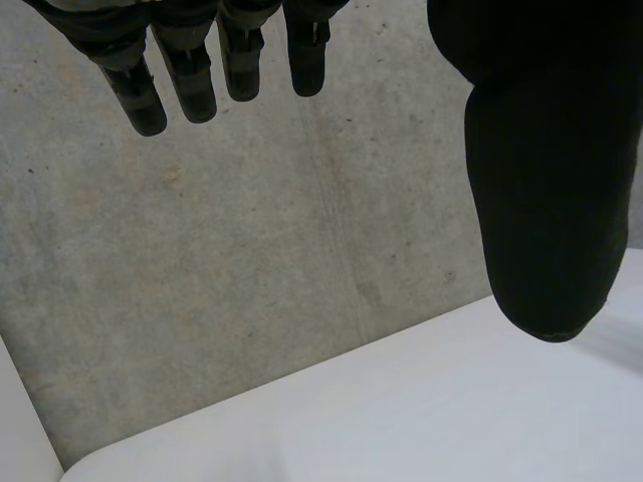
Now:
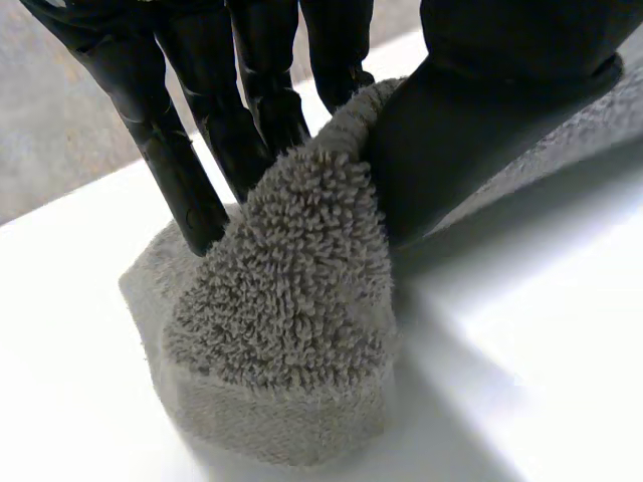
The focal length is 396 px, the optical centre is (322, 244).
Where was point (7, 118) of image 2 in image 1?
[132, 366]
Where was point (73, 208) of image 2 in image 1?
[161, 451]
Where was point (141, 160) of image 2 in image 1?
[222, 402]
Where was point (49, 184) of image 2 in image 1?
[145, 417]
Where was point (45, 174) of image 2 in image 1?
[145, 409]
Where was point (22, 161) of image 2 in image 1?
[131, 398]
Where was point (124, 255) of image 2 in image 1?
out of view
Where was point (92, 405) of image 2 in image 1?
out of view
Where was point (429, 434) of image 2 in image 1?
out of view
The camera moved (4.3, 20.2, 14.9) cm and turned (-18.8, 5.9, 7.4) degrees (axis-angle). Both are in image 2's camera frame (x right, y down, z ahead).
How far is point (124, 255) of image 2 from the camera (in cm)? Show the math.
In image 1: out of view, so can't triangulate
Depth ≈ 41.1 cm
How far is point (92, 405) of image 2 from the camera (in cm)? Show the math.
In image 1: out of view, so can't triangulate
Depth ≈ 27.7 cm
